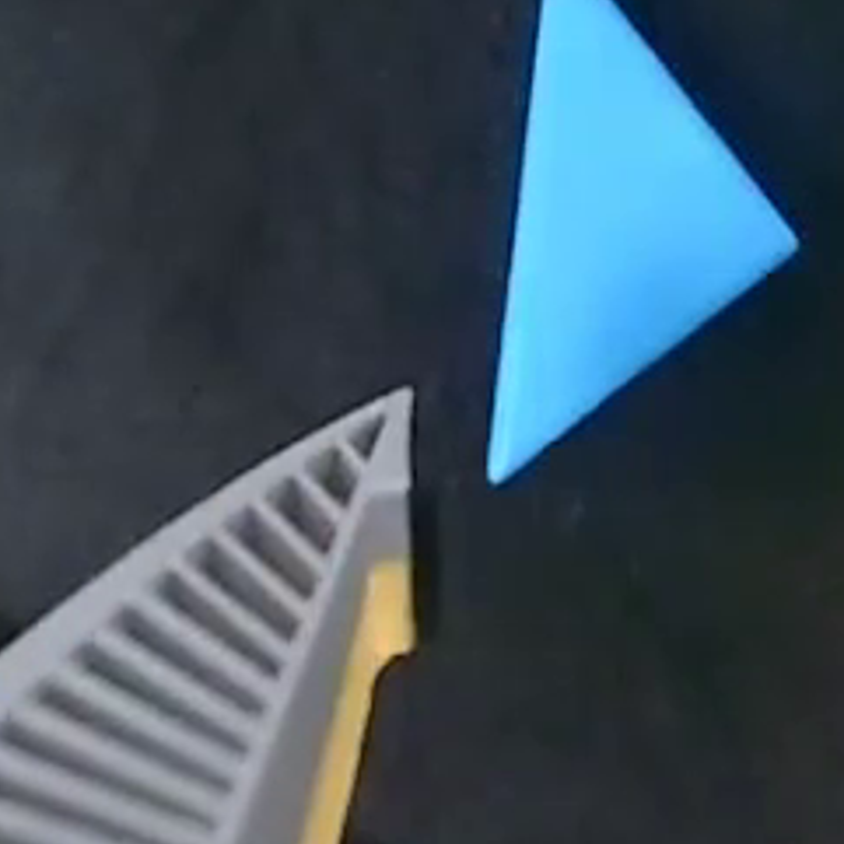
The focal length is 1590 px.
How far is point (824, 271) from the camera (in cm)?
13.7
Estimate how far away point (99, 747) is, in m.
0.088
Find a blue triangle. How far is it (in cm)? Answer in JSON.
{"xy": [621, 222], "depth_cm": 13.1}
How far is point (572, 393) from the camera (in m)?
0.132
